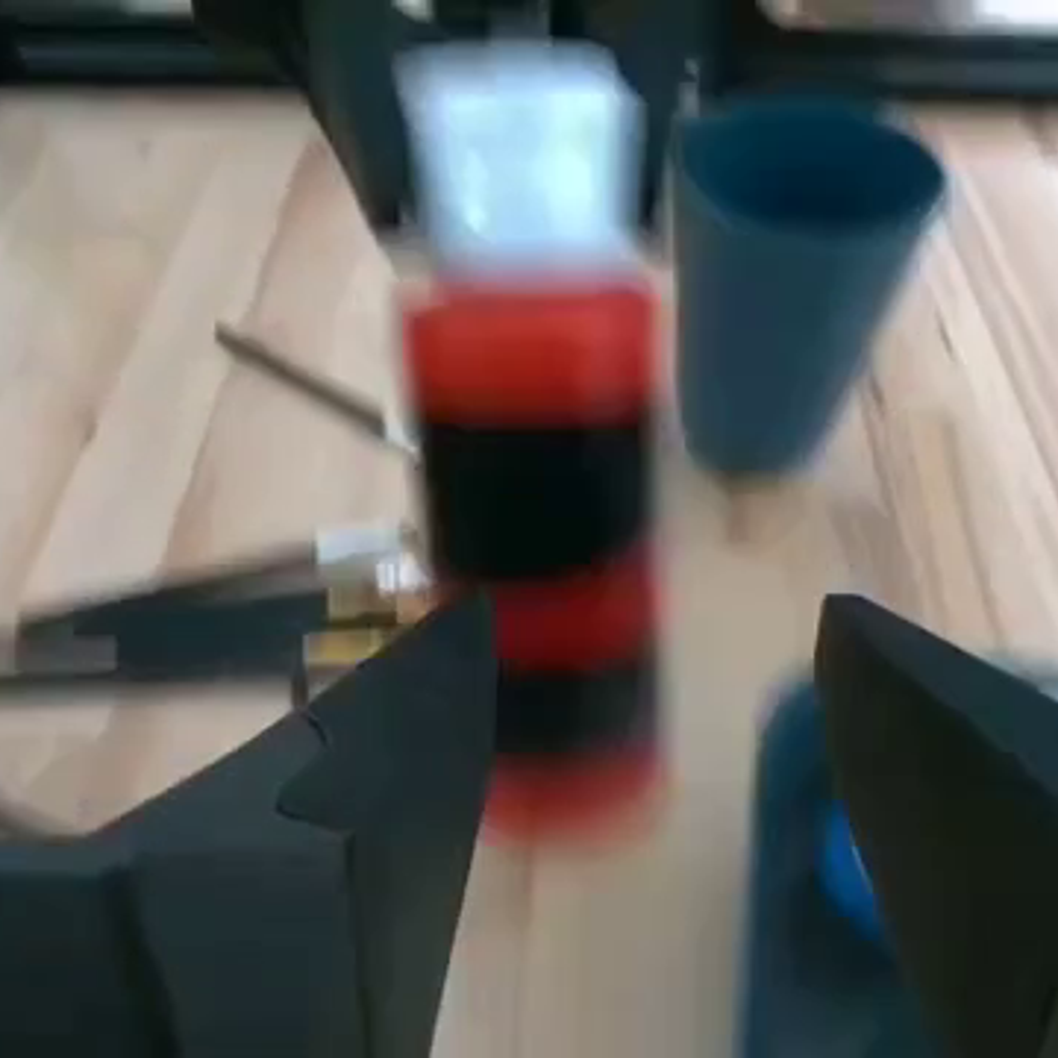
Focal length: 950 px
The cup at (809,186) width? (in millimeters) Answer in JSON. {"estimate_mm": 68}
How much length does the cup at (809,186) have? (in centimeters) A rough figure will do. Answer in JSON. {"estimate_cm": 12}
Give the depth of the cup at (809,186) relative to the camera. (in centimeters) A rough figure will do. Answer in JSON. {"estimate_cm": 34}
